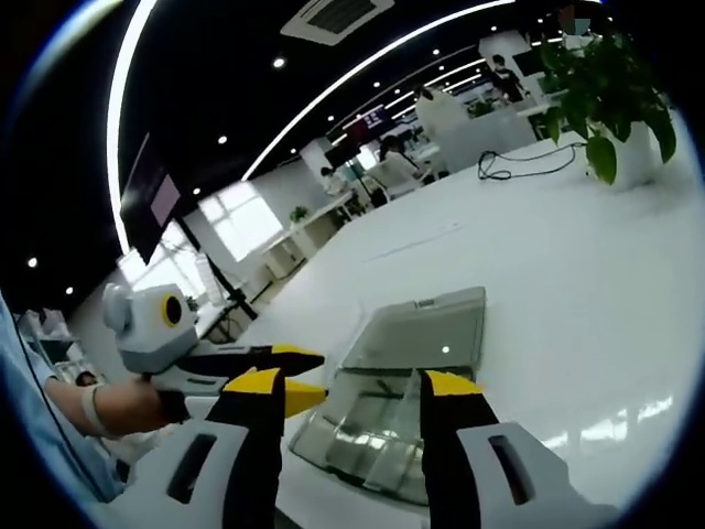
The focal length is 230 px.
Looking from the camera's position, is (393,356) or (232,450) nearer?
(232,450)

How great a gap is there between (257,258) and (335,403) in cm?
519.4

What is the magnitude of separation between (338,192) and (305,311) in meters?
3.930

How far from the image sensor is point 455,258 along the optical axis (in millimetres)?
387

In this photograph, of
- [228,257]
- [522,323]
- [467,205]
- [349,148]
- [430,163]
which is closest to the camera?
[522,323]

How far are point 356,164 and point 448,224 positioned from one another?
3505 millimetres

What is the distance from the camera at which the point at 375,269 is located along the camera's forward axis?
1.832 feet

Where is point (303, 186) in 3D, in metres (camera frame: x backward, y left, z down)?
(-6.124, 1.396, -2.306)

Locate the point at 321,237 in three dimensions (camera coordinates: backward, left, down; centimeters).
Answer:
(-409.2, 57.6, -56.7)

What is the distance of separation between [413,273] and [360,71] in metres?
4.822

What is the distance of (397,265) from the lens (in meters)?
0.509

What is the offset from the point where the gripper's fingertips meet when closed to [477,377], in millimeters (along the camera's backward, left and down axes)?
(-62, -117, 44)

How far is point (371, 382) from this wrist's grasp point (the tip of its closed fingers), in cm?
13.2

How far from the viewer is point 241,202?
4.988m

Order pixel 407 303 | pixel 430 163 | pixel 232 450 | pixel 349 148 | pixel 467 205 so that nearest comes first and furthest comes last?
pixel 232 450, pixel 407 303, pixel 467 205, pixel 430 163, pixel 349 148

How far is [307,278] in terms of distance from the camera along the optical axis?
0.846 metres

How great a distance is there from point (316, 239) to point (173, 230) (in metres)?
3.133

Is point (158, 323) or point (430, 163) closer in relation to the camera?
point (158, 323)

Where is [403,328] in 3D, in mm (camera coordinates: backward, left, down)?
(-282, -63, 75)

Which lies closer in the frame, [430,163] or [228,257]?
[430,163]

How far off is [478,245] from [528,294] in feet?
0.566

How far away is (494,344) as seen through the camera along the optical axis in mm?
205

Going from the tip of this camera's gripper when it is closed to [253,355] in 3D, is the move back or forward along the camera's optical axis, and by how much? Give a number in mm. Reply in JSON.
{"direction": "forward", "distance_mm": 56}

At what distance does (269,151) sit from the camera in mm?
4750

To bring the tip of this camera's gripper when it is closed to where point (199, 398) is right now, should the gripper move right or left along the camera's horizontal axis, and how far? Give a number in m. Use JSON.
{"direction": "left", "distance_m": 0.101}

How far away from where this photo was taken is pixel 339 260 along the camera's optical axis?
2.606 feet

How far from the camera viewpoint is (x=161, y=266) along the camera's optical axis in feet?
11.445
